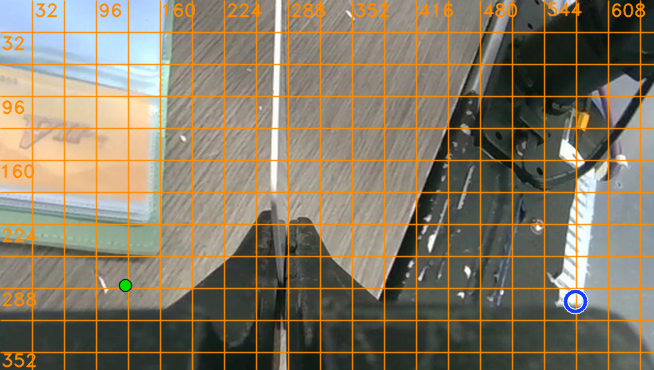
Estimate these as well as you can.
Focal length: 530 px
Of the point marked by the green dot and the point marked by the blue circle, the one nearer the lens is the point marked by the green dot.
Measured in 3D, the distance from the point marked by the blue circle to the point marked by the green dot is 11.2 inches.
